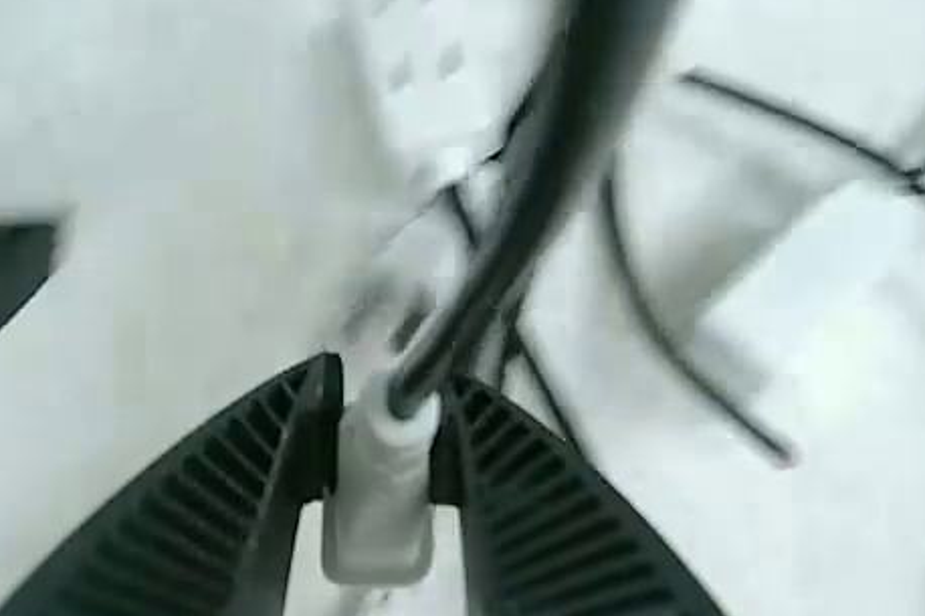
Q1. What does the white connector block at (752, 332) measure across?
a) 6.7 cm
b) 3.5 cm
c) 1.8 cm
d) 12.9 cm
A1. c) 1.8 cm

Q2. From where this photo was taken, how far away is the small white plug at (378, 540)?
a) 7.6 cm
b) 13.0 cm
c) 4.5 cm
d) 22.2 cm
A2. b) 13.0 cm

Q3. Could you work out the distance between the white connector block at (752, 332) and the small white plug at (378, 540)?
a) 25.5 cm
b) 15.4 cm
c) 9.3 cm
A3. c) 9.3 cm

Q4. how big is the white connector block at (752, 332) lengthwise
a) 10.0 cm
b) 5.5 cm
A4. b) 5.5 cm

